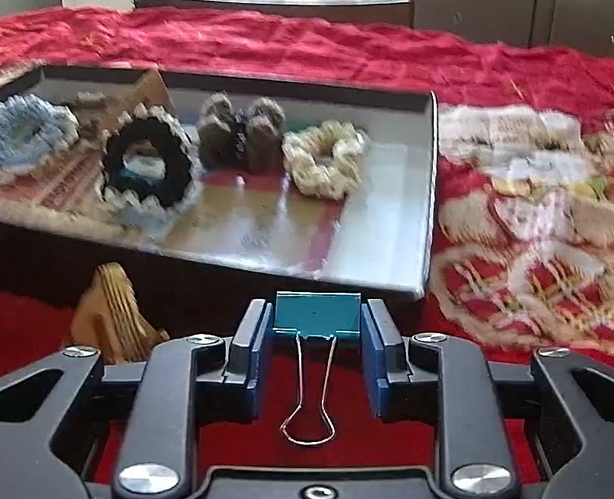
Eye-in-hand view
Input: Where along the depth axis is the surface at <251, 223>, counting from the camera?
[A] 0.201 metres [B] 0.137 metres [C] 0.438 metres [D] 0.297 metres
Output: [D] 0.297 metres
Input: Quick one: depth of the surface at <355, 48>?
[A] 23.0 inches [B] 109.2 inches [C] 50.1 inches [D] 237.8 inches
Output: [A] 23.0 inches
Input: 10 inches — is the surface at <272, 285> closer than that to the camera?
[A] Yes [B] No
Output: [A] Yes
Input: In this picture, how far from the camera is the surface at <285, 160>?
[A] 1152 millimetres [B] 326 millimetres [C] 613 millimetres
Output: [B] 326 millimetres
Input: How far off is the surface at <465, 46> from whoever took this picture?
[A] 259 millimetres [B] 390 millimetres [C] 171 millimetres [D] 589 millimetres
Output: [D] 589 millimetres
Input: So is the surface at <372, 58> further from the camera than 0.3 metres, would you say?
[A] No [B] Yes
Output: [B] Yes
